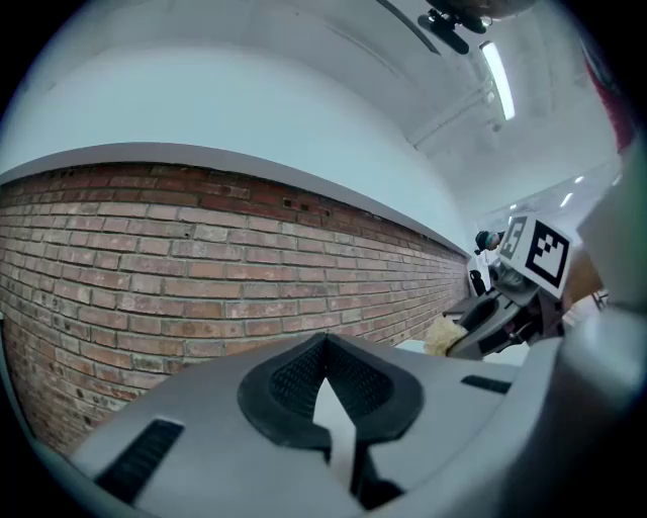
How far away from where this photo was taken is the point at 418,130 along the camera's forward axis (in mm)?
1561

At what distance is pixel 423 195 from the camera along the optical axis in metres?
1.178

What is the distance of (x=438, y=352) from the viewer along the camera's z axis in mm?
140

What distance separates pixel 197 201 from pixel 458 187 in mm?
4183

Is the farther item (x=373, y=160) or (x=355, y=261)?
(x=373, y=160)

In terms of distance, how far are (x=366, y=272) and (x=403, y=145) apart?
5.516ft

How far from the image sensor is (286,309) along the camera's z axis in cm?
50.9

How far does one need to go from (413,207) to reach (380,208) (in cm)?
38.1

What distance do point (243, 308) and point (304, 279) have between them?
239mm

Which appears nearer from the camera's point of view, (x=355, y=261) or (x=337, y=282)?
(x=337, y=282)

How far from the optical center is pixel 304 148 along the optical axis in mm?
553

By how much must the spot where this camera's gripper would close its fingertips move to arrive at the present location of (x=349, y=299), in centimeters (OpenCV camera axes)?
(10.5, 13.0, 54.8)

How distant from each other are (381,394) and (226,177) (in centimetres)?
71.3

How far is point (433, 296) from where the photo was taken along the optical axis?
1.131 meters

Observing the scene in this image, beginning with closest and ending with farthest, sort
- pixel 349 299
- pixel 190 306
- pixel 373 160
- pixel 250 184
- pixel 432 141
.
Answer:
pixel 190 306 → pixel 250 184 → pixel 349 299 → pixel 373 160 → pixel 432 141

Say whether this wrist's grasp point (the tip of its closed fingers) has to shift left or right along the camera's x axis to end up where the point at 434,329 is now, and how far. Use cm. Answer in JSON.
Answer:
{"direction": "right", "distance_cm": 12.9}

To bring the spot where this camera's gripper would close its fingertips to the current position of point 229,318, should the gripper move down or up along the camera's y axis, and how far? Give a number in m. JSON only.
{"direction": "down", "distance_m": 0.130}

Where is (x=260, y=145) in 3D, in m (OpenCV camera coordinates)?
(-0.225, -0.403, 0.446)

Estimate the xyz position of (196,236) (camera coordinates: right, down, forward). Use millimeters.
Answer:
(-413, -73, 410)

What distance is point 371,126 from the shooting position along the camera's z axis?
1.048m

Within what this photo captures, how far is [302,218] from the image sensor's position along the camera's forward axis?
63.5 centimetres

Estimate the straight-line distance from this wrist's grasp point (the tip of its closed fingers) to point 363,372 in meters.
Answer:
0.048

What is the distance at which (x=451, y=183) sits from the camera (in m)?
2.616

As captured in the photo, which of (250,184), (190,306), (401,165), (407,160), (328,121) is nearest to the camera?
(190,306)

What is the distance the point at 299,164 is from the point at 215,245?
0.413 meters

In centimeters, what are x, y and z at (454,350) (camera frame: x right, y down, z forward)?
(15.4, 10.9, 13.1)
